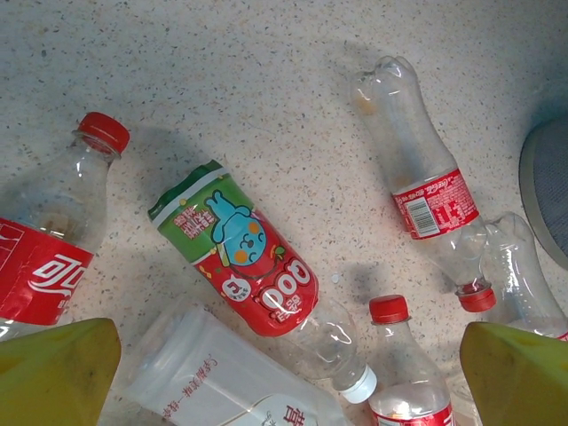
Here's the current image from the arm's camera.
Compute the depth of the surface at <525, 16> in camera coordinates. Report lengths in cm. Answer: Looks like 48.0 centimeters.
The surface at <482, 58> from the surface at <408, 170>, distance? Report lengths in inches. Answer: They're about 9.7 inches apart.
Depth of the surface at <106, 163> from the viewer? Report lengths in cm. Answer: I'd say 22.6 centimeters.
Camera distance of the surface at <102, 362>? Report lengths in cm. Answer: The surface at <102, 362> sits about 8.7 centimeters away.
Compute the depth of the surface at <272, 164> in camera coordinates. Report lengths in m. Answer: About 0.304 meters from the camera.
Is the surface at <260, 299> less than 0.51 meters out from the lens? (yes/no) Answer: Yes.
